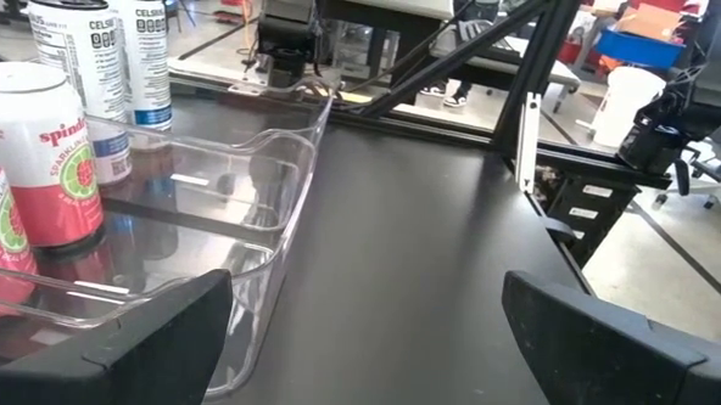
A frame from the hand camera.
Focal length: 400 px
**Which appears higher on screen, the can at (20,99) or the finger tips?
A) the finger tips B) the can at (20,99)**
B)

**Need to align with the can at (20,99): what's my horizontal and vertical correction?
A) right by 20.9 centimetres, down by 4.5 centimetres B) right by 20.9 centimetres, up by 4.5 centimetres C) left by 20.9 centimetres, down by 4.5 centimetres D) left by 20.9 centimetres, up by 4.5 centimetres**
D)

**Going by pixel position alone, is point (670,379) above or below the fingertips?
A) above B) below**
B)

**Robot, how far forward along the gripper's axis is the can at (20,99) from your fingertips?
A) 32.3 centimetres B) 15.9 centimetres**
B)

